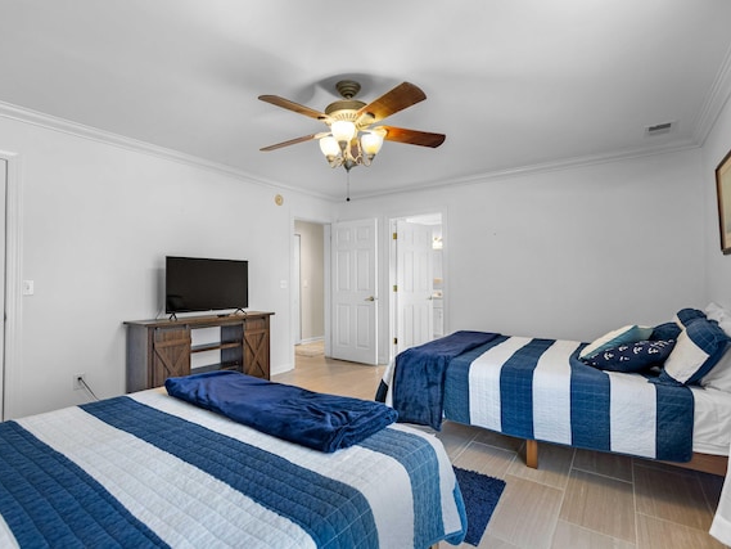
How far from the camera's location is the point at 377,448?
53.9 inches

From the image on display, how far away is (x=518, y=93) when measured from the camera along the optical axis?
106 inches

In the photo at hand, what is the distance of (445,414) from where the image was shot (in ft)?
9.27

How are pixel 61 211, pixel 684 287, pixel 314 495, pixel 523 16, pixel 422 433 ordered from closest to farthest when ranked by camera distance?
pixel 314 495
pixel 422 433
pixel 523 16
pixel 61 211
pixel 684 287

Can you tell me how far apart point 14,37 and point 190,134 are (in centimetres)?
138

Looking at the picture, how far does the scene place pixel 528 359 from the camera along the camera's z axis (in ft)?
9.54

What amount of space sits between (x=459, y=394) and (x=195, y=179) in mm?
3275

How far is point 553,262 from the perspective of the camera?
14.2 ft

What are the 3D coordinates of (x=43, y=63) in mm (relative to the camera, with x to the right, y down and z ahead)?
(-1863, -1216, 2223)

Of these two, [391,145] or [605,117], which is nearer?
[605,117]

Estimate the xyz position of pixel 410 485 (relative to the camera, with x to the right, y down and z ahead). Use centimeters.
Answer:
(14, 66, 124)

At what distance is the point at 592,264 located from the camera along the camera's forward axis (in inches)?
162

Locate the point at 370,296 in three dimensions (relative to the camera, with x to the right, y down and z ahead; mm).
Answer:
(64, 300, 5459)

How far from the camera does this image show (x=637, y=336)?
107 inches

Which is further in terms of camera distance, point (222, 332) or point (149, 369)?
point (222, 332)

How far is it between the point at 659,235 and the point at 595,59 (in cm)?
227

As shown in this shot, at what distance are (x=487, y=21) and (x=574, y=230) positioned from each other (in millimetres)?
2875

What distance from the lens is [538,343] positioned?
11.8 feet

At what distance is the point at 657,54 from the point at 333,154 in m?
1.91

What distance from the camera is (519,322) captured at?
14.7ft

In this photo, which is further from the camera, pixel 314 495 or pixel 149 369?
pixel 149 369

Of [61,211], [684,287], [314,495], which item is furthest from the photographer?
[684,287]

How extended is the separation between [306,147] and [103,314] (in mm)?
2321
